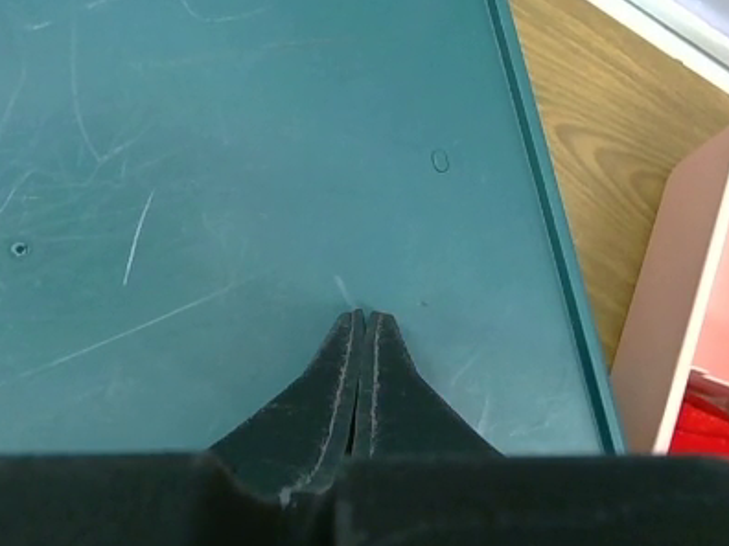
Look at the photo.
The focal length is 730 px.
> Estimate the distance between the camera and pixel (514, 221). Answer in millimetres. Use a full sentence.
The estimated depth of pixel (514, 221) from the camera is 163 mm.
> Give me the direct distance from pixel (597, 54) to pixel (542, 22). Answer in millimetres. Use a full sentence.
The actual distance between pixel (597, 54) and pixel (542, 22) is close to 30 mm.
> Estimate depth: pixel (113, 350). Answer in millimetres. Use a full sentence.
Relative to the camera, pixel (113, 350) sits at a depth of 153 mm.
> Which is further off, pixel (597, 54) or pixel (52, 68)? Use a full sentence.
Comparing pixel (52, 68) and pixel (597, 54), the more distant object is pixel (597, 54).
